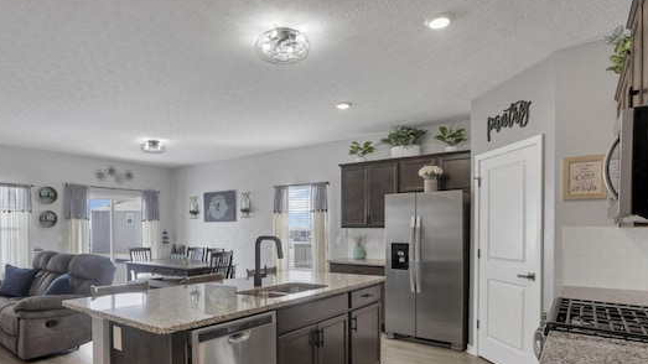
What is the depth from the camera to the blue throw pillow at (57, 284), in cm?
436.3
